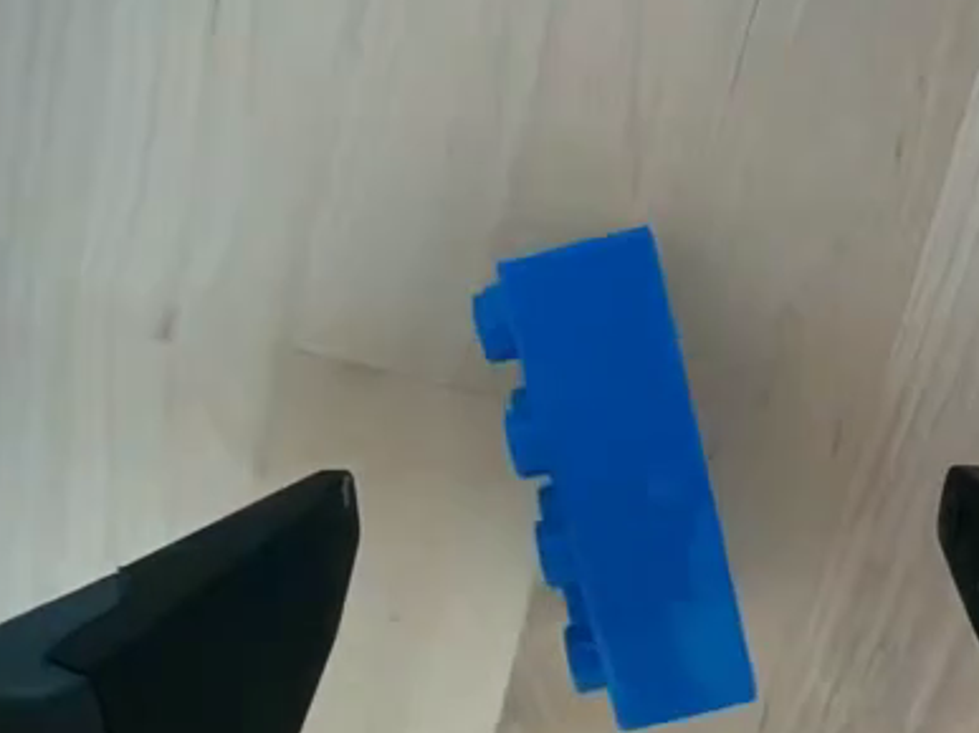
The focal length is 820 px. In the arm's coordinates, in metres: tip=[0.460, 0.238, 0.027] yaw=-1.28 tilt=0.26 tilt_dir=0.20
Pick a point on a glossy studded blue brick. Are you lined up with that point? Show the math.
Glossy studded blue brick: pixel (618, 484)
Spot straight below the gripper: (649, 519)
Offset right in the picture ~ -0.005 m
Offset up in the picture ~ 0.007 m
Picture right, in the arm's axes = (cos(yaw), sin(yaw)) = (cos(-1.28), sin(-1.28)) = (0.287, -0.958)
Picture up, in the arm's axes = (-sin(yaw), cos(yaw)) = (0.958, 0.287)
Move = offset right * picture right + offset up * picture up = -0.005 * (0.287, -0.958) + 0.007 * (0.958, 0.287) = (0.005, 0.007) m
Goal = tip + move = (0.460, 0.238) + (0.005, 0.007) = (0.465, 0.245) m
Distance to move = sqrt(0.005**2 + 0.007**2) = 0.009 m
Lined up (within 0.02 m)? 0.009 < 0.02, so yes
